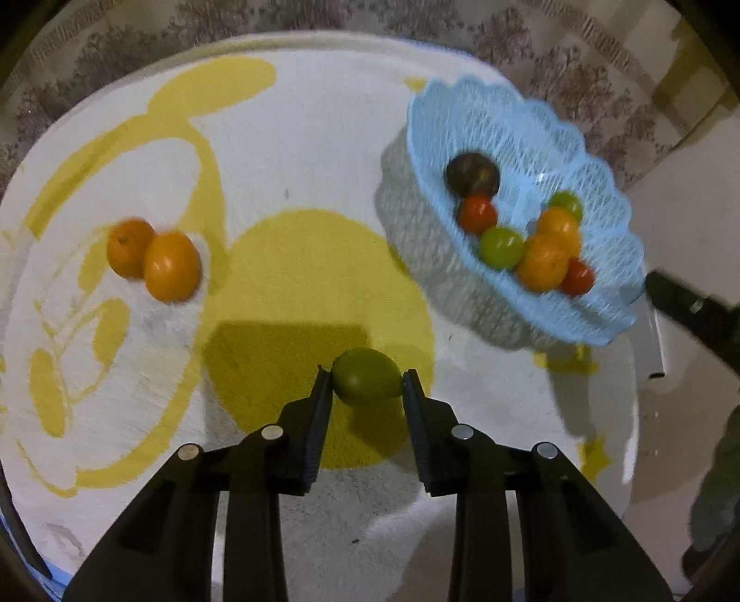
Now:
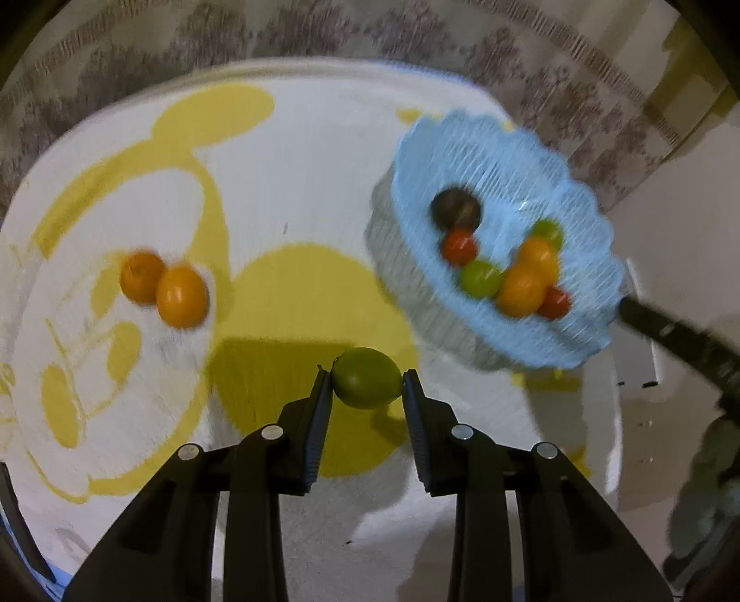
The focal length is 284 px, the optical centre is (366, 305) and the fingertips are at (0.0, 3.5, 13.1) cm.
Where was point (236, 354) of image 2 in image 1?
[231, 333]
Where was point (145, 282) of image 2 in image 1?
[133, 252]
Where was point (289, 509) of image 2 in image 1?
[289, 507]
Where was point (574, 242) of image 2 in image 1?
[592, 218]
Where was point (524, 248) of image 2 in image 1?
[544, 219]
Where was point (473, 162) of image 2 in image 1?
[488, 129]
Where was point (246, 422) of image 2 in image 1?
[240, 408]
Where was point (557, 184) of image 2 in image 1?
[572, 159]
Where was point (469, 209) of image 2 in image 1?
[487, 174]
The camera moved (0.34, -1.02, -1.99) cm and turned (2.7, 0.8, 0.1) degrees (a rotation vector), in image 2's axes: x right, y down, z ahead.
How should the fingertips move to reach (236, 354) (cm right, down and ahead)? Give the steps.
In image 1: (231, 333)
Lens distortion: small
Corrected for the turn = (231, 333) rotated by (-2.7, -0.8, -0.1) degrees = (225, 347)
Parallax in x = 225 - 236 = -11 px
Pixels from centre = 225 - 366 = -141 px
Depth = (focal length · move right - pixels from centre · move ahead) / parallax = (284 · 0.34 - (-141) · (-1.99)) / (-11) = (96.56 - 280.59) / (-11) = -184.03 / (-11) = 16.7 cm
Right of the camera ≈ -8.3 cm
Down from the camera ≈ 3.1 cm
Offset = (right, down, depth) - fingertips = (-8.3, 3.1, 16.7) - (0.0, 3.5, 13.1) = (-8.3, -0.4, 3.6) cm
Between the fingers? no
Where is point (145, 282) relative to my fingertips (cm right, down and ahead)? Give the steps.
In image 1: (133, 252)
Lens distortion: too large to triangulate
Estimated depth ≈ 14.4 cm
Right of the camera ≈ -14.4 cm
Down from the camera ≈ -1.5 cm
Offset = (right, down, depth) - fingertips = (-14.4, -1.5, 14.4) - (0.0, 3.5, 13.1) = (-14.4, -5.0, 1.3) cm
Between the fingers? no
